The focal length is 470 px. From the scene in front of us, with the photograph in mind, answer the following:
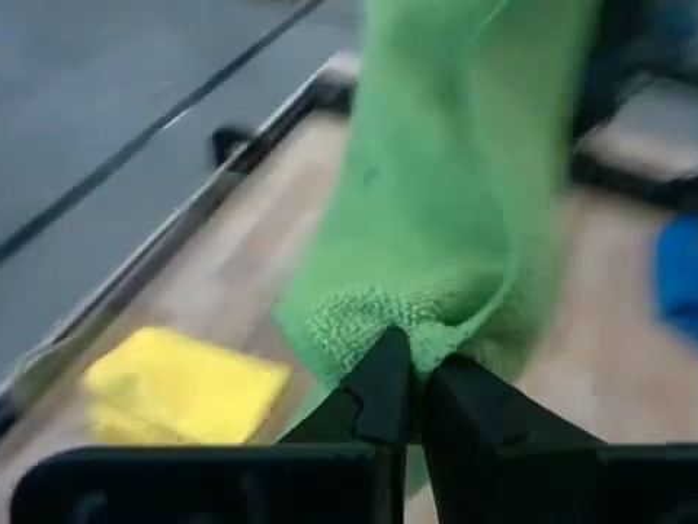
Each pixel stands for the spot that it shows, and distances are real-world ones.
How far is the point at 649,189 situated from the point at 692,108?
32.2 cm

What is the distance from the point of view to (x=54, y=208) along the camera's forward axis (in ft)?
6.02

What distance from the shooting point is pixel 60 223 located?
70.40 inches

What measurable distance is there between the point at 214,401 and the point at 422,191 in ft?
0.98

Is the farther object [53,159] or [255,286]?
[53,159]

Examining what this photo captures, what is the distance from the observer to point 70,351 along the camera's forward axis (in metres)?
0.44

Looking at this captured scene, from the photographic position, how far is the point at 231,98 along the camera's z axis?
2350mm

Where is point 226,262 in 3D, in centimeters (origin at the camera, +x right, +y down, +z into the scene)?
(-13.4, 0.1, 52.1)

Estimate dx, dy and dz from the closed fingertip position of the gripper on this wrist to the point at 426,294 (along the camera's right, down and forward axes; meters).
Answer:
(0.004, -0.012, 0.001)

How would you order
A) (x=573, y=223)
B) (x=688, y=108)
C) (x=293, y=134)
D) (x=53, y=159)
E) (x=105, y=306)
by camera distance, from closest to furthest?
(x=105, y=306) → (x=573, y=223) → (x=293, y=134) → (x=688, y=108) → (x=53, y=159)

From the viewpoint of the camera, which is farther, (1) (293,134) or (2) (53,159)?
(2) (53,159)

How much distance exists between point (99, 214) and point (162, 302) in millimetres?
1553

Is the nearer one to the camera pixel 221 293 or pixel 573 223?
pixel 221 293

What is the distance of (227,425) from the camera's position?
1.159 feet

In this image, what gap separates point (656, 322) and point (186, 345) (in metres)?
0.47

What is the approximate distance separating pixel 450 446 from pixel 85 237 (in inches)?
76.46

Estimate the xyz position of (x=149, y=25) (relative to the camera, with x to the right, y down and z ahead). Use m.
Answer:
(-1.159, -1.374, 2.778)

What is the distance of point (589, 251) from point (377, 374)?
547 mm

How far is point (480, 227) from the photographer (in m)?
0.12

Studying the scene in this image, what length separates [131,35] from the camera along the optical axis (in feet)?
8.86

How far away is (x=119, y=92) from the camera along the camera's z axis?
7.713 feet

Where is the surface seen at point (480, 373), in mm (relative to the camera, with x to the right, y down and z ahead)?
(22, 19, 78)

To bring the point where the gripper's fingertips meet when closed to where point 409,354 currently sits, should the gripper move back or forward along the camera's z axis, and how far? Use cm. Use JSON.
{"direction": "back", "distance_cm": 1.9}

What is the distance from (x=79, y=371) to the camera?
43.2cm

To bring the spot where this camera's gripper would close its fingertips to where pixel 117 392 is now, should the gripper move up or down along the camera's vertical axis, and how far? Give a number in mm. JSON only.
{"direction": "down", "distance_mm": 81}

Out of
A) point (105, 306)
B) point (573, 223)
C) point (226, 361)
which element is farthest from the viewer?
point (573, 223)

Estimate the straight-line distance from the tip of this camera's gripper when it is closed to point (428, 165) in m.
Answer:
0.05
